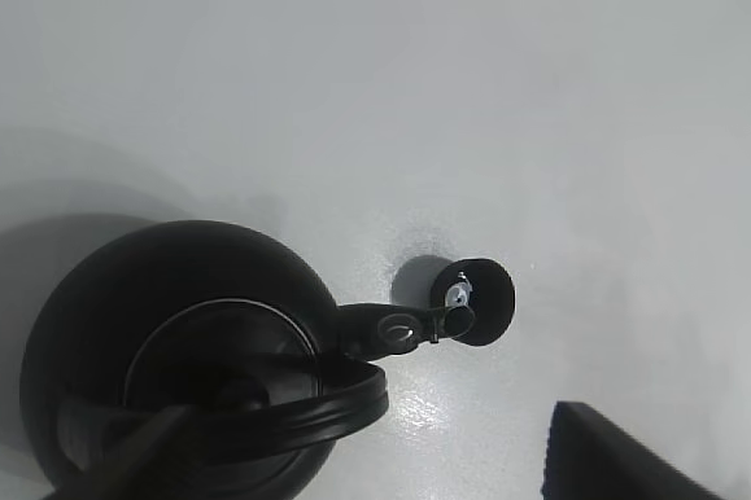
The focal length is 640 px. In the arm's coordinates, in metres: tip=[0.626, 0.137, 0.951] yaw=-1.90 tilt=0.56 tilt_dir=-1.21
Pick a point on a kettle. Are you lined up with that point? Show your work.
Kettle: at (167, 375)
Going straight down, the gripper lands at: (221, 366)
Offset right in the image ≈ -0.017 m
Offset up in the image ≈ -0.002 m
Image right, in the arm's axes = (cos(yaw), sin(yaw)) = (cos(-1.90), sin(-1.90)) = (-0.323, -0.946)
Image up, in the arm's axes = (-sin(yaw), cos(yaw)) = (0.946, -0.323)
Move = offset right × image right + offset up × image up = -0.017 × (-0.323, -0.946) + (-0.002) × (0.946, -0.323) = (0.004, 0.017) m
Target = tip + move = (0.626, 0.137) + (0.004, 0.017) = (0.630, 0.154) m
Length of the move = √(0.004² + 0.017²) = 0.017 m
Lined up (within 0.02 m)? 0.017 < 0.02, so yes
